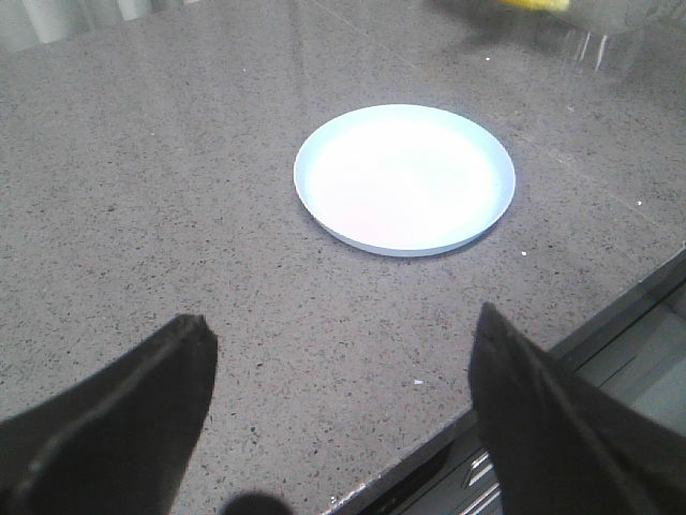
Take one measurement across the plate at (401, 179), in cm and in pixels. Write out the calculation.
Actual size: about 17.9 cm
Edge pixels: (294, 180), (515, 180)
Apparent size = 515 - 294 = 221 px
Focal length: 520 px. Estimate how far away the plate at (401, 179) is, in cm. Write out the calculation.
Depth = focal length * actual size / apparent size = 520 * 17.9 / 221 = 42.1 cm
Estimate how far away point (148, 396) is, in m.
0.085
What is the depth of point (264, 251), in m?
0.403
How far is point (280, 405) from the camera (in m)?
0.319
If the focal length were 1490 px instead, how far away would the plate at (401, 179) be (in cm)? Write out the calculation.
Depth = focal length * actual size / apparent size = 1490 * 17.9 / 221 = 120.7 cm
